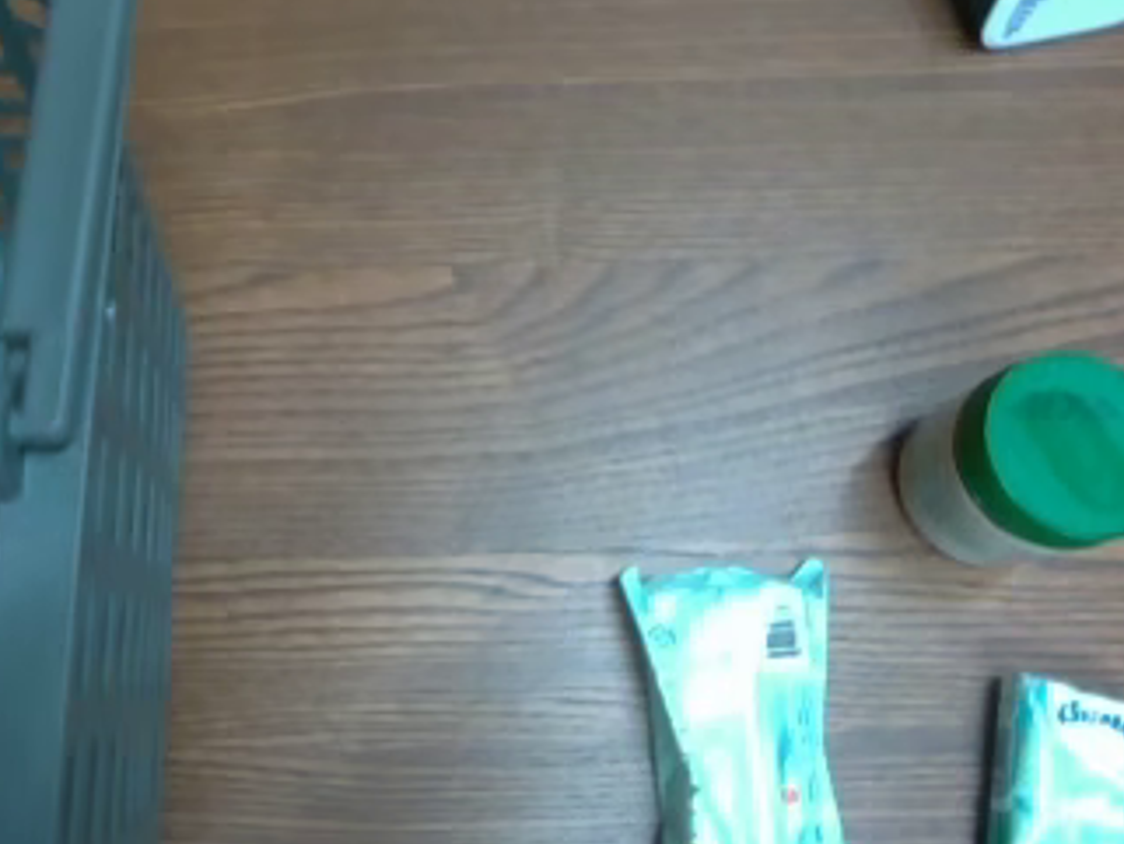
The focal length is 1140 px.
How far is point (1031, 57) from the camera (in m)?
0.535
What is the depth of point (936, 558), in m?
0.456
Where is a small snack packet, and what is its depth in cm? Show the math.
Pixel: (726, 618)
Endpoints: (652, 743), (826, 725)
Size in pixels = sqrt((826 - 652)^2 + (743 - 725)^2) = 175 px
True size ≈ 6.3 cm
Depth = focal length * true size / size in pixels = 1140 * 6.3 / 175 = 41.0 cm
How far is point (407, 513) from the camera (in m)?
0.462
